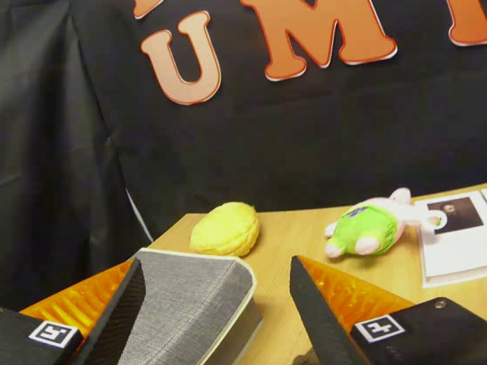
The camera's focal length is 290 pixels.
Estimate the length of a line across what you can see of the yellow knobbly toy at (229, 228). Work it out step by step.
Actual size ≈ 14.5 cm
Opposite edges: (194, 227), (258, 230)
Size in the image = √((258 − 194)² + (230 − 227)²) = 64 px
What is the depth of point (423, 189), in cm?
64.7
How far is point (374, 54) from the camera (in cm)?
62.3
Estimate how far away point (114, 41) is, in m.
1.047
